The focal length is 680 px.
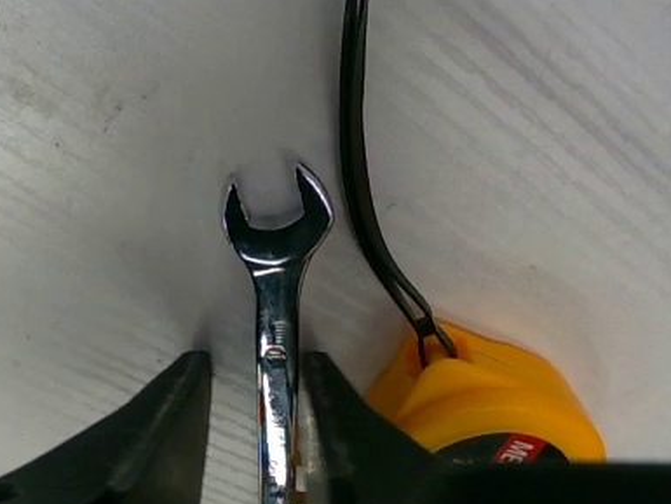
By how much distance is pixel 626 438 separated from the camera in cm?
17.2

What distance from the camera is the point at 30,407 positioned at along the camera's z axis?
0.14 metres

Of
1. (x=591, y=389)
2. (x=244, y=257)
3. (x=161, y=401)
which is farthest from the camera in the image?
(x=591, y=389)

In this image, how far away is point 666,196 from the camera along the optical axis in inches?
5.50

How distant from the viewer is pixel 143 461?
8.3cm

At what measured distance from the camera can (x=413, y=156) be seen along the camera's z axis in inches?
5.06

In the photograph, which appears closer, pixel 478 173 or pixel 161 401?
pixel 161 401

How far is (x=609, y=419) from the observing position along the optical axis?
16.8cm

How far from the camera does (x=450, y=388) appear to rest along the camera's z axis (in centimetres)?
13.4

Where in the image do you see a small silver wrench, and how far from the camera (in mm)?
(277, 381), 141 mm

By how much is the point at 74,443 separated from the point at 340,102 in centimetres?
7.0

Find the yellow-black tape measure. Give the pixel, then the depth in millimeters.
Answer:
[487,407], 135 millimeters

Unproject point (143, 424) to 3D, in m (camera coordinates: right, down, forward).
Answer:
(-0.028, 0.025, 0.096)

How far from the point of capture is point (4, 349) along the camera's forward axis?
137 mm

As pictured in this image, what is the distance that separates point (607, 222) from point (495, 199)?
0.080ft

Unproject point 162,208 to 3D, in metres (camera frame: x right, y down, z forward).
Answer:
(-0.033, -0.008, 0.127)

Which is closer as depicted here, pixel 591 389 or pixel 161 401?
pixel 161 401

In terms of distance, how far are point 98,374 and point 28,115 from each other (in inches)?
2.25
